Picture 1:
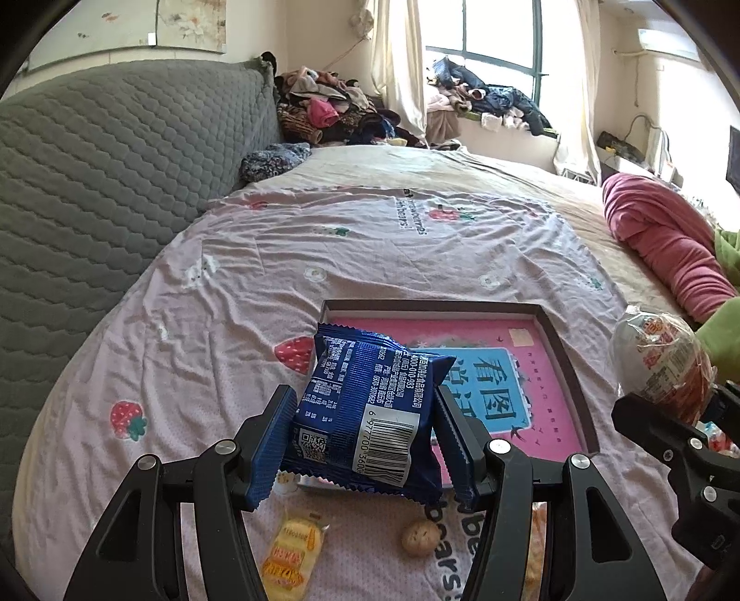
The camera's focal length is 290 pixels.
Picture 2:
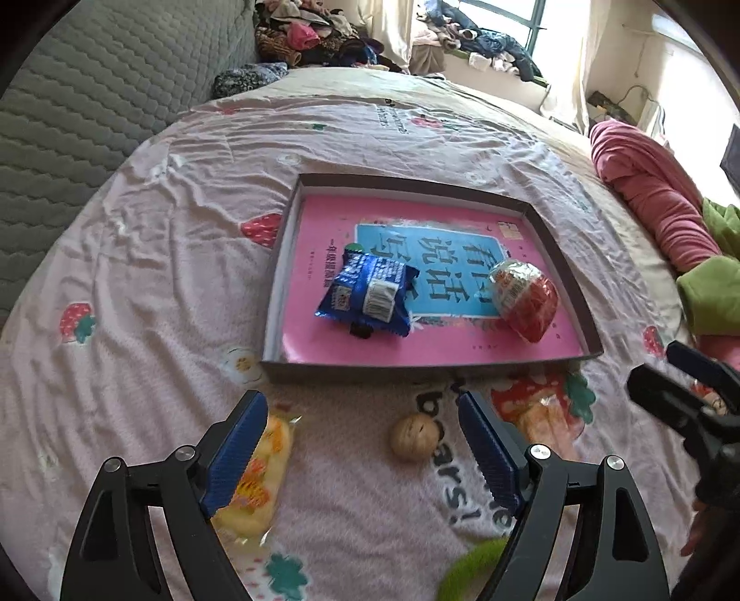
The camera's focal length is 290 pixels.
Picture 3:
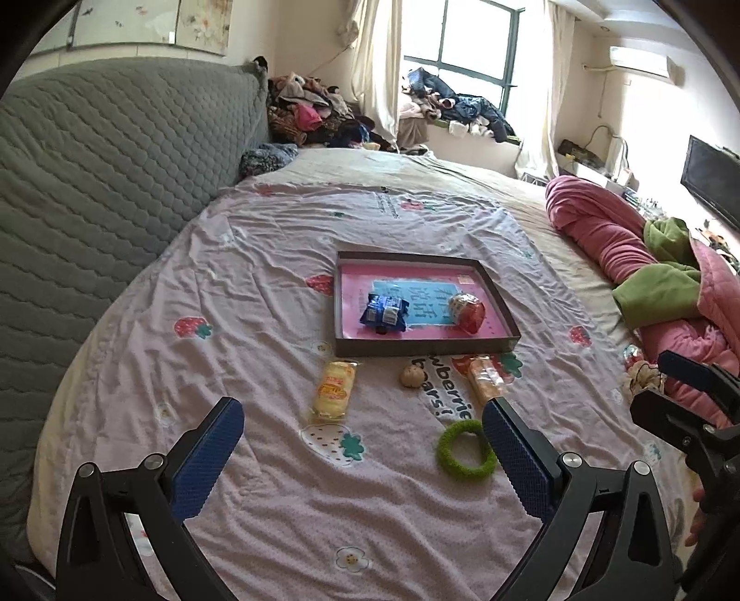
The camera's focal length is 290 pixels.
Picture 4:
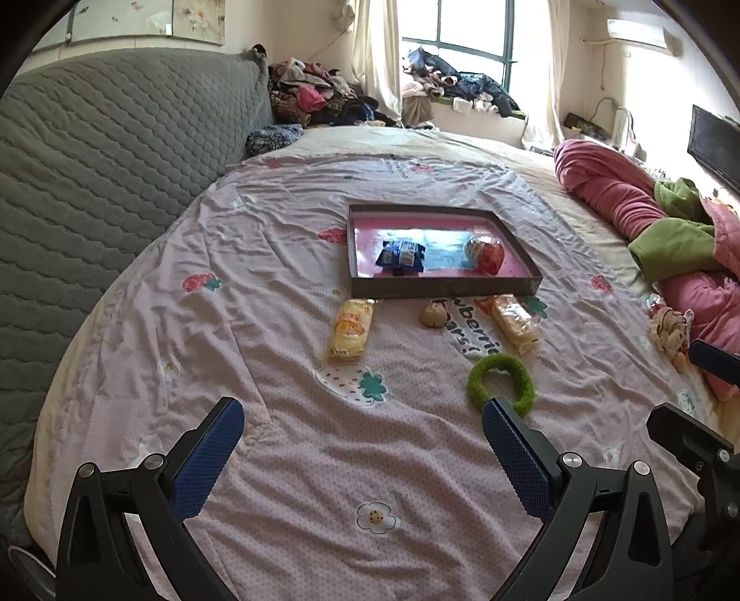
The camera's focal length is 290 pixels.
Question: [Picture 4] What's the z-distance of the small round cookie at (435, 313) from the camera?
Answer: Maybe 353 millimeters.

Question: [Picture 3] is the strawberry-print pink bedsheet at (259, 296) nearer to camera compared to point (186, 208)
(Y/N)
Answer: Y

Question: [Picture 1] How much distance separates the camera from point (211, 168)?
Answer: Its depth is about 753 millimeters.

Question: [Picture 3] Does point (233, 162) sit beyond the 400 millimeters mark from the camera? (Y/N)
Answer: Y

